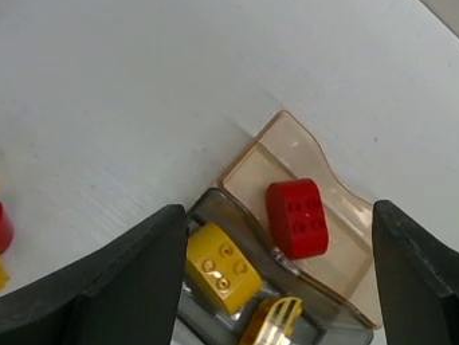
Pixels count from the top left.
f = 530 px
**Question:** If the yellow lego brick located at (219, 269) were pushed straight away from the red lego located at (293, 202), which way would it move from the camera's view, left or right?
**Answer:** left

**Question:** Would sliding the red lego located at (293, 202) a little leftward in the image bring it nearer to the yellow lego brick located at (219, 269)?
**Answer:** yes

